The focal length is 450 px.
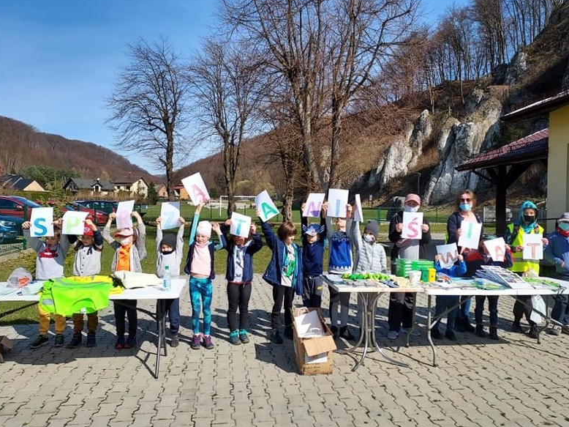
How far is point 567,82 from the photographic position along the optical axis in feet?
132

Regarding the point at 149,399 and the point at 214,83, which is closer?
the point at 149,399

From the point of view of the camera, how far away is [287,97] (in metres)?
14.6

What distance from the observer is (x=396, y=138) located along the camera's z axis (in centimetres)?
1571

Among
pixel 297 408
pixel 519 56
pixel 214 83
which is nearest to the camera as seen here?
pixel 297 408

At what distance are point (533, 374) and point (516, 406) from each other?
0.96 meters

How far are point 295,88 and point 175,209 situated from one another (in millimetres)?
9669

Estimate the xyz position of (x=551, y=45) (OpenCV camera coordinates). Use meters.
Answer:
(28.19, -17.80, 47.36)

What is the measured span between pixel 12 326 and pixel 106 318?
129 cm

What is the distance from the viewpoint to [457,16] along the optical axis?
6349 cm

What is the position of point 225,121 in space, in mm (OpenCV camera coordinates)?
(-3343, -5195, 25422)

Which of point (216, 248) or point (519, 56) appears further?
point (519, 56)

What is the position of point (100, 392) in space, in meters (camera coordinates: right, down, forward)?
(-1.79, 1.74, 4.37)

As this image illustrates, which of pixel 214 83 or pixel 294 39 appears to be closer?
pixel 294 39

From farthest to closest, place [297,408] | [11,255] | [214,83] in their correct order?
[214,83] > [11,255] > [297,408]

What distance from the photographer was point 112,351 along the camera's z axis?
218 inches

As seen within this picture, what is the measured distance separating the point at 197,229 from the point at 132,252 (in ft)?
3.15

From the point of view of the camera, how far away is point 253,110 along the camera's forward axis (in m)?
16.7

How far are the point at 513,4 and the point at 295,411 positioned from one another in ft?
224

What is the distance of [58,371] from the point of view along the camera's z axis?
4.88 metres

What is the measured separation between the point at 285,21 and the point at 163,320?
1184 cm

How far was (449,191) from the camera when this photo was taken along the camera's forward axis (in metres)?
46.0

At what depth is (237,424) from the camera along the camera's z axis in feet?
12.3
